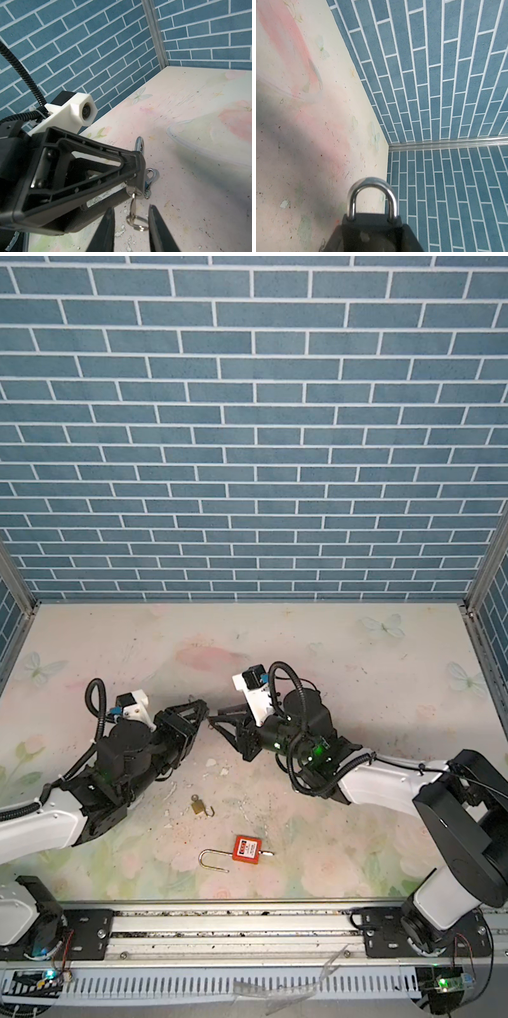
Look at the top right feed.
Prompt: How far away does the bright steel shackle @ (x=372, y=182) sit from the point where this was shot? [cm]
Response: About 9.7 cm.

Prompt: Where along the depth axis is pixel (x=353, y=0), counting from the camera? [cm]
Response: About 41.8 cm.

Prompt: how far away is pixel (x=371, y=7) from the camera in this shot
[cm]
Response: About 42.6 cm.

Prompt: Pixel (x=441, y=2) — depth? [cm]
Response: About 41.2 cm.

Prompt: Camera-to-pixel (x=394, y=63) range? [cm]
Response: About 53.7 cm.

